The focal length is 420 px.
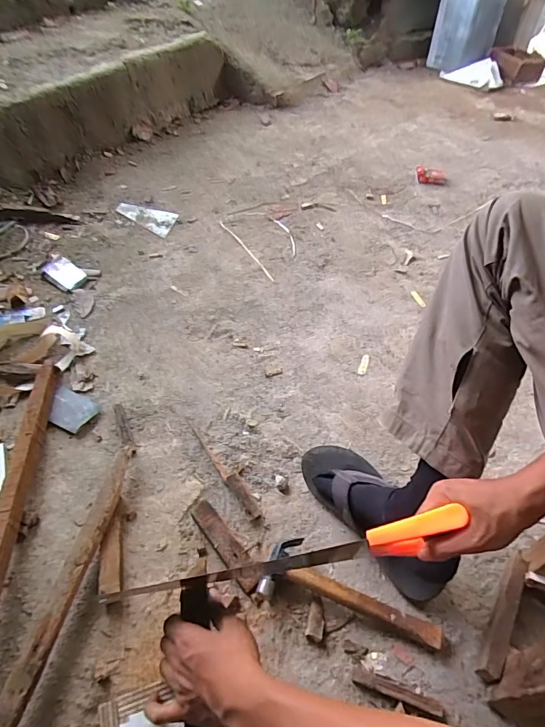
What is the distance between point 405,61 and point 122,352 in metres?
2.344

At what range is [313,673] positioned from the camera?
529mm

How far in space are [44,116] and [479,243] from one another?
4.374 feet

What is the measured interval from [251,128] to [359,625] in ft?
5.523

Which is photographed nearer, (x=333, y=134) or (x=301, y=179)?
(x=301, y=179)

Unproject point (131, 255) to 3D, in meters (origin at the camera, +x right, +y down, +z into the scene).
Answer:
(-0.374, -0.285, 1.099)

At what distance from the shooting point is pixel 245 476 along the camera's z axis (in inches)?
27.90

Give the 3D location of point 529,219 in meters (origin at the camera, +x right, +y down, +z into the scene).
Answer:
(0.284, -0.160, 0.459)

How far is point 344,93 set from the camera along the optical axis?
190.7 cm

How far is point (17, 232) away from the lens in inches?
43.55

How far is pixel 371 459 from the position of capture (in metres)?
0.734

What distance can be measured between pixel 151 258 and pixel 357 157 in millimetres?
901

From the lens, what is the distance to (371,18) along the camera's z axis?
2145 millimetres

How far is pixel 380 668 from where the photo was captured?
1.754 feet

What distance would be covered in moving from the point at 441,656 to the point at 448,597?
75 millimetres

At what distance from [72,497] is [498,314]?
0.674 metres

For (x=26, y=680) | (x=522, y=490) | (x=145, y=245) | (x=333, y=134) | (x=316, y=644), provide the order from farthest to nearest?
(x=333, y=134) > (x=145, y=245) > (x=316, y=644) > (x=26, y=680) > (x=522, y=490)

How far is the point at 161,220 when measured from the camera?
119.7 cm

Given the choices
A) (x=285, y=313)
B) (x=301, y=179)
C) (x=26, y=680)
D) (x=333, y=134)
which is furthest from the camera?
(x=333, y=134)

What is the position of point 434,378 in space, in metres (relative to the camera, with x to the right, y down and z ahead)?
(0.213, 0.019, 0.547)

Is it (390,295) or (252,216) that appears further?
(252,216)

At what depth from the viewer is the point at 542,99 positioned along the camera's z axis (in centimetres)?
196.0

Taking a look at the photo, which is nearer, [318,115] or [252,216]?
[252,216]
